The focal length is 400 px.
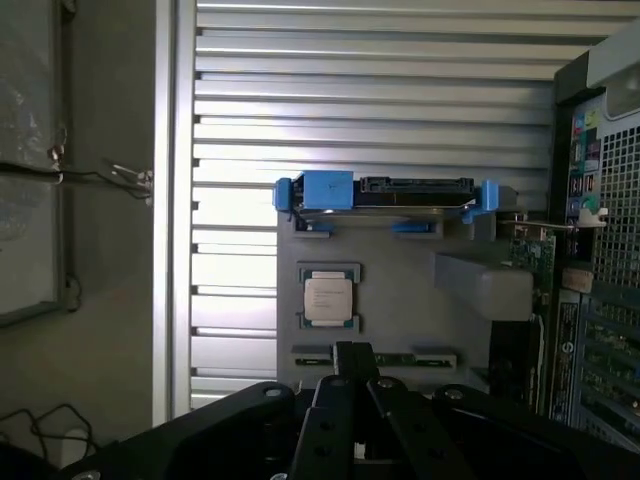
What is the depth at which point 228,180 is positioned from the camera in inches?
14.46

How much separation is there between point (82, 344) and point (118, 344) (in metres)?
0.118

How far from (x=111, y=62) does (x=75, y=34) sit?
0.135 m

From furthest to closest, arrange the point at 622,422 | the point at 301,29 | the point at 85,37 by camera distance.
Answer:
the point at 85,37 > the point at 301,29 > the point at 622,422

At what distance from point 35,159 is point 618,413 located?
50.78 inches

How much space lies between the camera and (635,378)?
281mm

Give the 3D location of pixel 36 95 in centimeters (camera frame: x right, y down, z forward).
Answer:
(-76.0, -40.1, 104.6)

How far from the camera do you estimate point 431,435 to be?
8.1 centimetres

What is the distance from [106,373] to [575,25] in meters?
1.399

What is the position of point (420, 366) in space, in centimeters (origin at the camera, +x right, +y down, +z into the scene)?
(8.8, 10.6, 34.1)

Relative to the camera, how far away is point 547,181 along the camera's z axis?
359mm

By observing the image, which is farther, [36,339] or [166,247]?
[36,339]

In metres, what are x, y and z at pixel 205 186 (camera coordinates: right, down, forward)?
(-0.106, -0.055, 0.369)

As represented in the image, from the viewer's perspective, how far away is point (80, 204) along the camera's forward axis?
3.934 feet

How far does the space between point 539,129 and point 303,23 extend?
0.237 meters

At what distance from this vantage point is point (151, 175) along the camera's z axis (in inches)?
45.33

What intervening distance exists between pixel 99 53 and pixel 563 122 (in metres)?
1.263

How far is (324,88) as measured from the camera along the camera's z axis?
360 mm

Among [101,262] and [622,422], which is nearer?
[622,422]

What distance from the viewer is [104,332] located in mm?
1223

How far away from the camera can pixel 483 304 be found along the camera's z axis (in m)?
0.227

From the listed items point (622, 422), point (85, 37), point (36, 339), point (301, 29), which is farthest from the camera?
point (36, 339)
